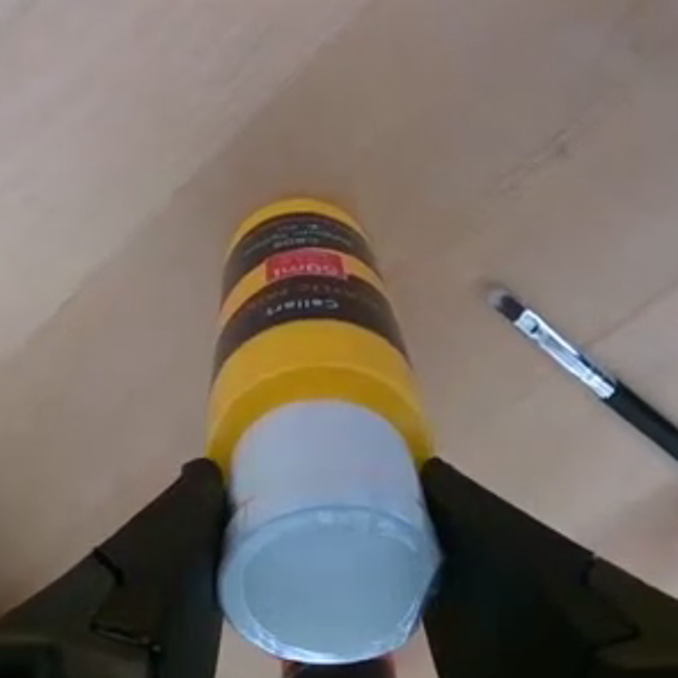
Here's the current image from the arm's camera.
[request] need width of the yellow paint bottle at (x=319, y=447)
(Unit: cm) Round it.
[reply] 3 centimetres.
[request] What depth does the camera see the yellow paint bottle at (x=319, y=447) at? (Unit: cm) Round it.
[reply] 9 centimetres.
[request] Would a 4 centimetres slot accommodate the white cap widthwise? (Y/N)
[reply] Y.
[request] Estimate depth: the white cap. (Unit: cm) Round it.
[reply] 8 centimetres.
